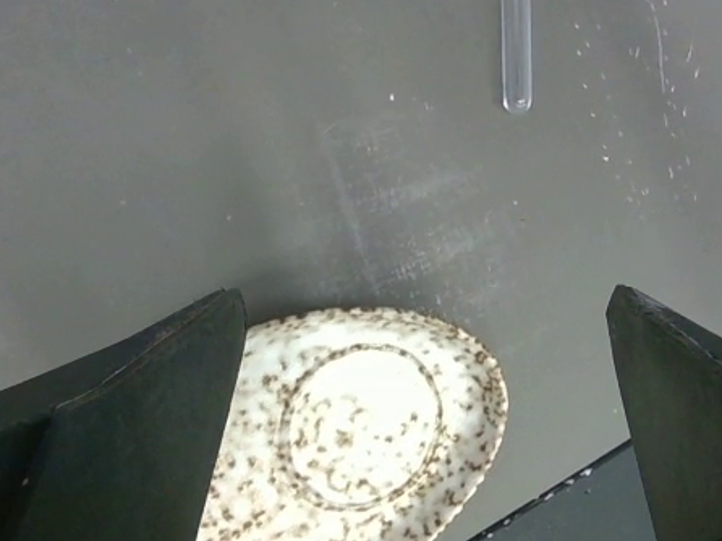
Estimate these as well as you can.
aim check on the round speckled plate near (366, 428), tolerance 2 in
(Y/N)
N

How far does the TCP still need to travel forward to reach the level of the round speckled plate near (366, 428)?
0.018 m

